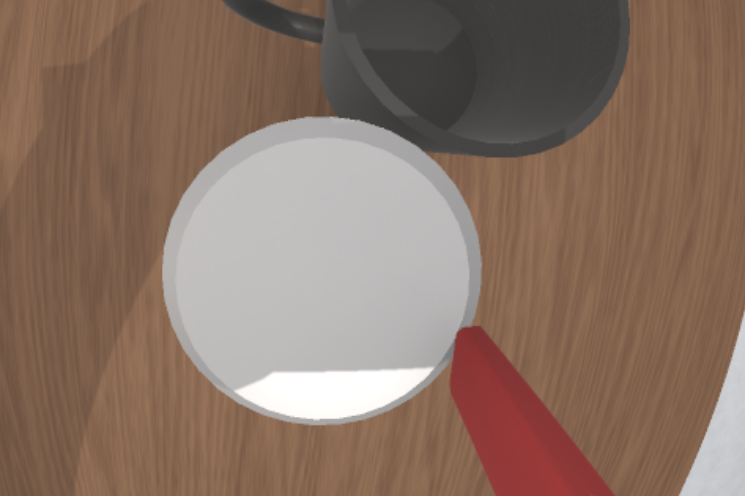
| sideways and up-down fingertip shift to the mug at (x=454, y=8) | right by 8.7 cm, up by 8.6 cm |
| sideways offset of the can at (x=322, y=271) from fingertips | right by 2.4 cm |
| fingertips → the spot at pixel (x=530, y=65) | 13.4 cm |
| lateral gap from the fingertips to the spot at pixel (x=679, y=155) | right by 22.1 cm |
| the can at (x=322, y=271) vertical displacement from fingertip boresight, wrist camera | up by 2.0 cm |
| approach-axis distance from the fingertips to the mug at (x=454, y=8) | 12.3 cm |
